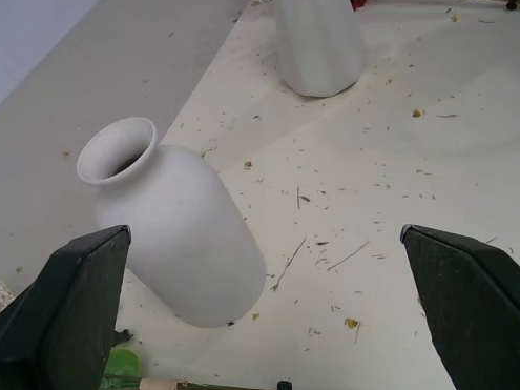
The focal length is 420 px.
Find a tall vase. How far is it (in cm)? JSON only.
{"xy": [196, 254], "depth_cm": 22.3}
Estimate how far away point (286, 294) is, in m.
0.275
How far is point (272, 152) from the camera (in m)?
0.362
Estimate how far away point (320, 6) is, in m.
0.321
